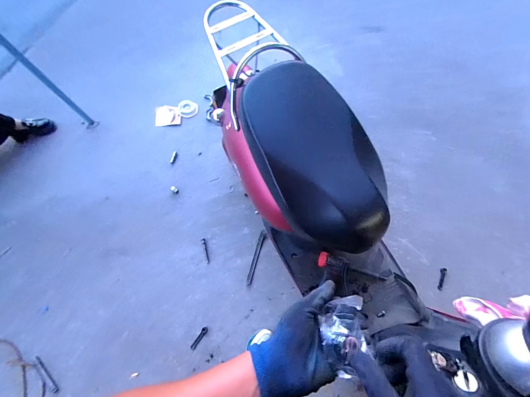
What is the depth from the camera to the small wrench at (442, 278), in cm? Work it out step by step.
Opposite edges: (443, 267), (440, 290)
True size across the line of sight ≈ 11.6 cm
Apparent size = √((443 - 440)² + (290 - 267)²) = 23 px
Focal length ≈ 250 px
Distance from the camera = focal length × true size / apparent size = 250 × 11.6 / 23 = 126.1 cm
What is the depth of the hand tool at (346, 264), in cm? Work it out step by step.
Opposite edges: (317, 261), (388, 277)
True size across the line of sight ≈ 28.6 cm
Apparent size = √((388 - 317)² + (277 - 261)²) = 73 px
Distance from the camera = focal length × true size / apparent size = 250 × 28.6 / 73 = 97.9 cm
